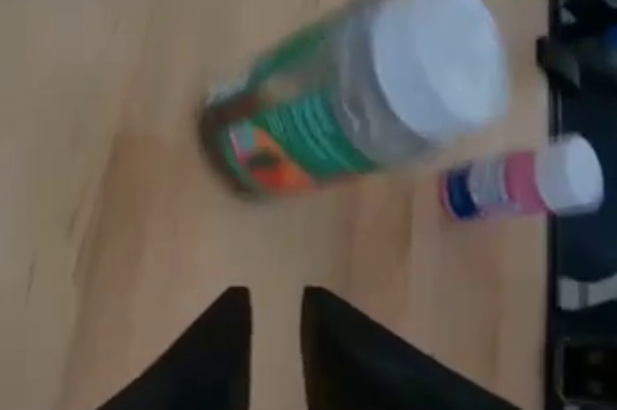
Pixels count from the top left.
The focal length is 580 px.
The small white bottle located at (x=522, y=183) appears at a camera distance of 31.3 cm.
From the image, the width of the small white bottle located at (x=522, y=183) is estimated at 3.5 cm.
